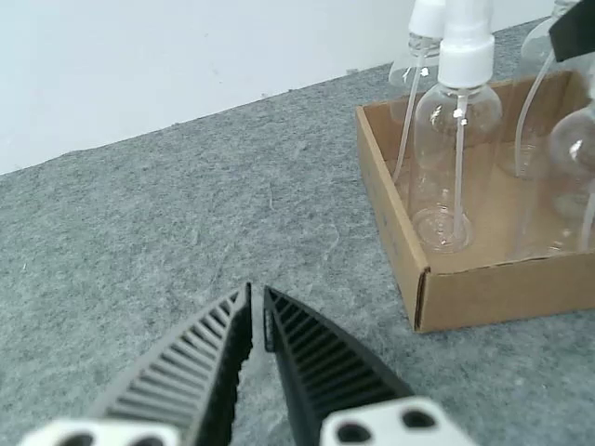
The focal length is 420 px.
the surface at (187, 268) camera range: 11.0 in
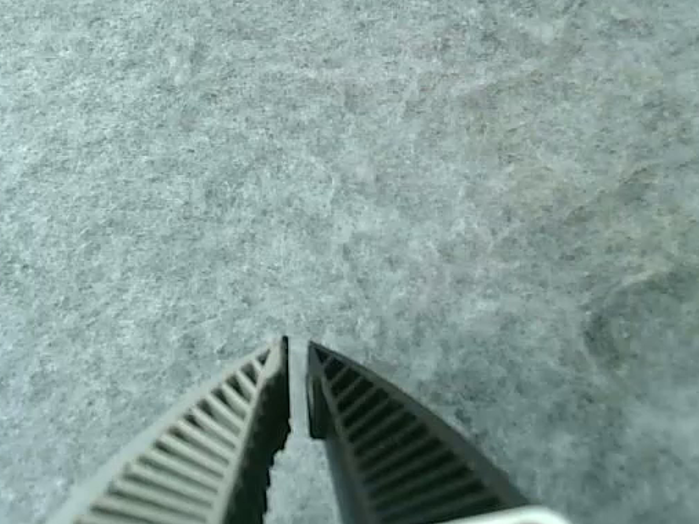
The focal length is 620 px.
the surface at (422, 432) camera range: 3.9 in
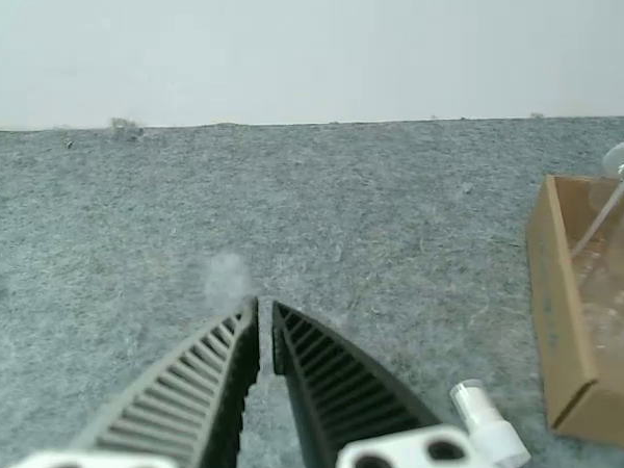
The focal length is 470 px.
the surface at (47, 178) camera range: 16.3 in
